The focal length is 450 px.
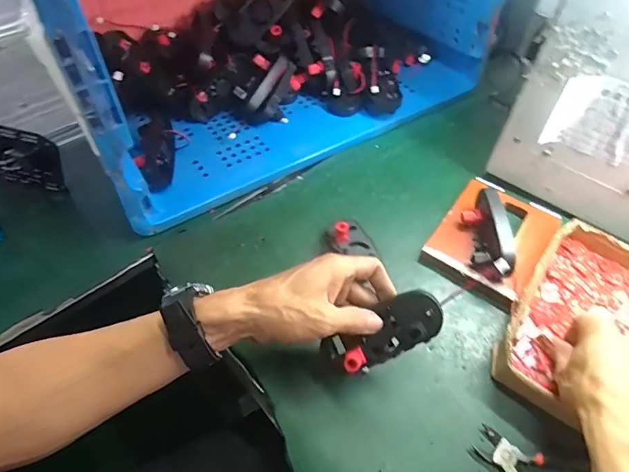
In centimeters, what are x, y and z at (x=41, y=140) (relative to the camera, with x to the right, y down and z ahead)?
(-34.7, -12.2, 57.7)

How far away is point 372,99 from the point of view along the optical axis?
2.212 ft

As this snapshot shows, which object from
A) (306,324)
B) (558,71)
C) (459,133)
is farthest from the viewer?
(459,133)

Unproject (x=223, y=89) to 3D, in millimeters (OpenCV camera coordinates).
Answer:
(-136, -218, 670)

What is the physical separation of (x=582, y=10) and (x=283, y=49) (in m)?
0.404

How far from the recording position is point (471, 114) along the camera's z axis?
71.2cm

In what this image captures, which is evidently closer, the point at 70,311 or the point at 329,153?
the point at 70,311

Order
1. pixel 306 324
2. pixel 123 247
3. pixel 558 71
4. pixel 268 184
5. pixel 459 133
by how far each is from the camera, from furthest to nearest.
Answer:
pixel 459 133, pixel 268 184, pixel 123 247, pixel 558 71, pixel 306 324

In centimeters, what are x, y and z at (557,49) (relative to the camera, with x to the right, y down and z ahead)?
(25.5, -19.6, 46.7)

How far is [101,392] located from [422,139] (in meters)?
0.524

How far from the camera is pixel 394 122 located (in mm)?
685

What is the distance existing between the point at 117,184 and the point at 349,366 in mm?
310

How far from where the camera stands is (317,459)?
406 millimetres

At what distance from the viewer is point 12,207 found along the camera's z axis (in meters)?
0.582

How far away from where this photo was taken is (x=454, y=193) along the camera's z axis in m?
0.602

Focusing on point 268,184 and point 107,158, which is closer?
point 107,158

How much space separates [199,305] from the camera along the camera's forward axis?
0.367 metres

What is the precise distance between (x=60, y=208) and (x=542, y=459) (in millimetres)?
611

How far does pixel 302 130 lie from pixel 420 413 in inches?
16.16

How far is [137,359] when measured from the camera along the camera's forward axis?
0.364 meters

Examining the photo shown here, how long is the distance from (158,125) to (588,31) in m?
0.515

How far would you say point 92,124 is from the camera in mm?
432

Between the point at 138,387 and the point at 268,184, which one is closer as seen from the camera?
the point at 138,387
